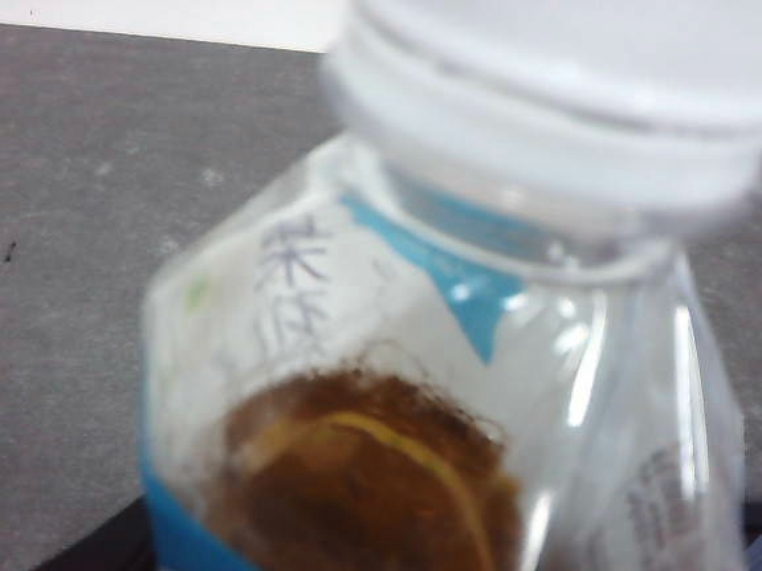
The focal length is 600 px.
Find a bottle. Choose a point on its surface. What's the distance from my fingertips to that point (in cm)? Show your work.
Where the fingertips would meet: pixel (353, 463), depth ≈ 12.3 cm
Bottle: pixel (463, 440), depth ≈ 35.6 cm
Ahead = object depth − fingertip depth = 35.6 − 12.3 = 23.3 cm
Right of the fingertips ≈ 6.7 cm
Down from the fingertips ≈ 4.2 cm
Distance = √(ahead² + right² + down²) = √(23.3² + 6.7² + 4.2²) = 24.6 cm
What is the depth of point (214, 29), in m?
0.510
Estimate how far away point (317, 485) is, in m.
0.204
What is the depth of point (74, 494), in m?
0.228
